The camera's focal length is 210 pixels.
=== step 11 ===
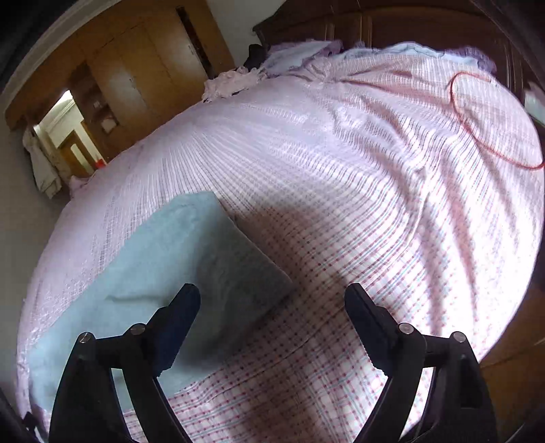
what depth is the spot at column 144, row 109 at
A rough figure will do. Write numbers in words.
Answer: Two hundred twenty-three centimetres
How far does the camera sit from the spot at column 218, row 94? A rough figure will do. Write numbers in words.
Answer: One hundred nine centimetres
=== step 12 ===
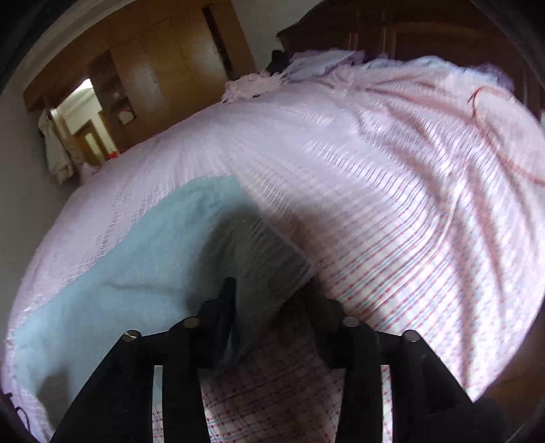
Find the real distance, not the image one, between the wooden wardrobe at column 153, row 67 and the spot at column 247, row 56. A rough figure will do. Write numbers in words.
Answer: One hundred forty-one centimetres
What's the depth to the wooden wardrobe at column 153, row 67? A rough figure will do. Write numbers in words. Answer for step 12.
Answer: One hundred ninety-five centimetres
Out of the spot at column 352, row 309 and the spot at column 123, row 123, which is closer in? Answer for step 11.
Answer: The spot at column 352, row 309
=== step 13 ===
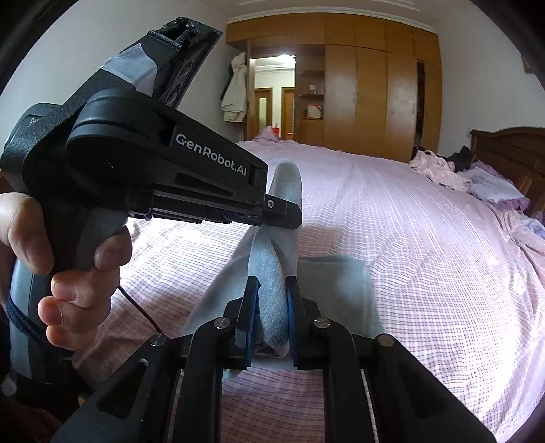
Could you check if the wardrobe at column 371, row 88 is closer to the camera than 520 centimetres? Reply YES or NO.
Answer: YES
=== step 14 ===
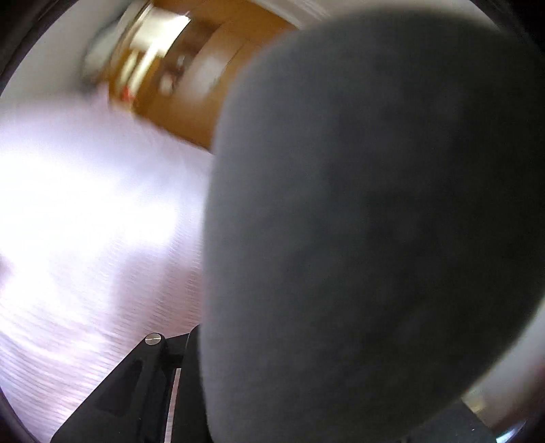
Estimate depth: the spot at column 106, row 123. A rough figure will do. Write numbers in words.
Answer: Seventy-two centimetres
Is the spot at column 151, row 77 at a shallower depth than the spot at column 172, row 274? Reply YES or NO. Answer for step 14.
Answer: NO
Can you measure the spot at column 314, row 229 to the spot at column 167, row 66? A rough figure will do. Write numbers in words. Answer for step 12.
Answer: Three hundred thirty centimetres
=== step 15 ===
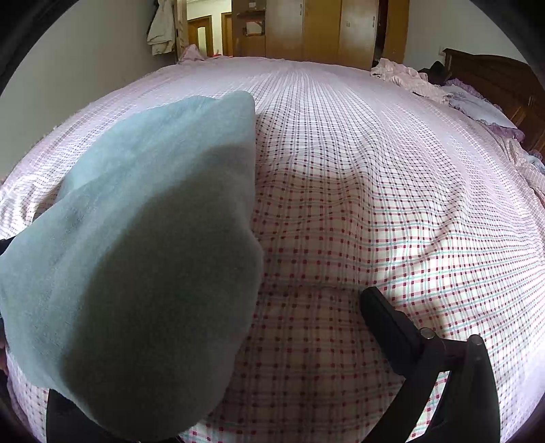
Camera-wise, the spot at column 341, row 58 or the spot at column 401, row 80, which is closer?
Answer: The spot at column 401, row 80
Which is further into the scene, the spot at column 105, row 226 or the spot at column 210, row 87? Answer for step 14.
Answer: The spot at column 210, row 87
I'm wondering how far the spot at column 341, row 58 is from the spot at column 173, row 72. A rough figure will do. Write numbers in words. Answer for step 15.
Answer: Two hundred forty-four centimetres
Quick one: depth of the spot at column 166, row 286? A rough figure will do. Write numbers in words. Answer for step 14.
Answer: Thirty centimetres
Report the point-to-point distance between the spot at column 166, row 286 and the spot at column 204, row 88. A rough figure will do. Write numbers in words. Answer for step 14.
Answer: Three hundred eighteen centimetres
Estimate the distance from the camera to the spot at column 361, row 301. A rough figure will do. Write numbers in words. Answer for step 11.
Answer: Nine centimetres
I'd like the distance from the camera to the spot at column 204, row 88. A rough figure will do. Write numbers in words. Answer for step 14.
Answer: Two hundred forty-seven centimetres
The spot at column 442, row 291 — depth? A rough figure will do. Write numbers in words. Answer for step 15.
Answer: Eight centimetres
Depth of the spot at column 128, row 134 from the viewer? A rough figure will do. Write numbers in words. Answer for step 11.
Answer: Two hundred thirty-two centimetres
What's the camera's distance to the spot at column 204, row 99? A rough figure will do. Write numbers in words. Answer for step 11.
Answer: One hundred twenty-five centimetres
